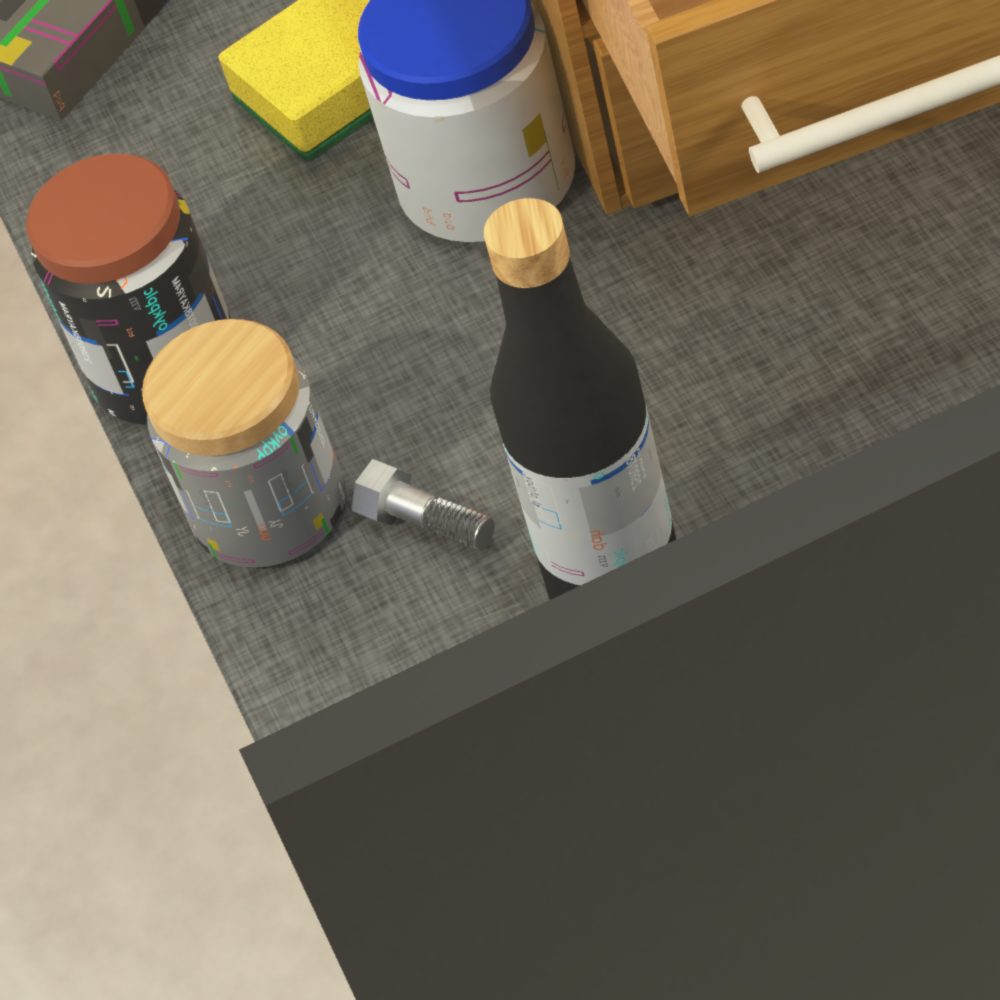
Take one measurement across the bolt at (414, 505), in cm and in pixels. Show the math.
Physical size ≈ 6.7 cm
Edges: (354, 481), (491, 536)
Apparent size = √((491 − 354)² + (536 − 481)²) = 148 px
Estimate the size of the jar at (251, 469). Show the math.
Physical size ≈ 11.2 cm
Edges: (198, 326), (286, 560)
Apparent size = √((286 − 198)² + (560 − 326)²) = 250 px
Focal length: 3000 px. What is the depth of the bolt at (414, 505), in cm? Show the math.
Distance = focal length × physical size / apparent size = 3000 × 6.7 / 148 = 135.8 cm
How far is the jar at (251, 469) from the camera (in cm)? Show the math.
Distance = focal length × physical size / apparent size = 3000 × 11.2 / 250 = 134.4 cm
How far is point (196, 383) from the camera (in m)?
1.288
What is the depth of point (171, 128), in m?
1.528
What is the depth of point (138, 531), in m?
2.515
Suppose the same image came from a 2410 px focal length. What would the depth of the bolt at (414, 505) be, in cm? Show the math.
Distance = focal length × physical size / apparent size = 2410 × 6.7 / 148 = 109.1 cm
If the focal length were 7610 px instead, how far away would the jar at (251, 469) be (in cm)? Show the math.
Distance = focal length × physical size / apparent size = 7610 × 11.2 / 250 = 340.9 cm
